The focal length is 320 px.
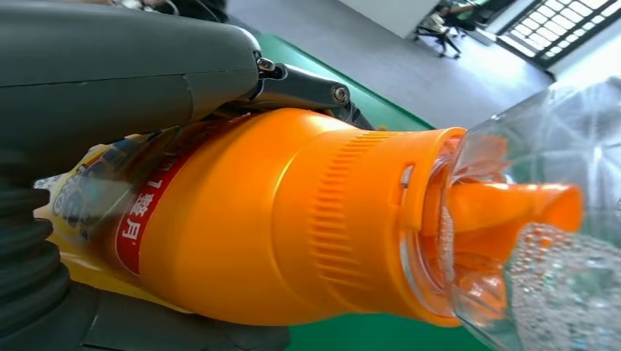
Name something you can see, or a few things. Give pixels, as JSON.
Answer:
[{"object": "clear cap", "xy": [542, 212]}]

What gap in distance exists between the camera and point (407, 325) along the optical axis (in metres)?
0.321

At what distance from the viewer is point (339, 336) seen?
0.296 metres
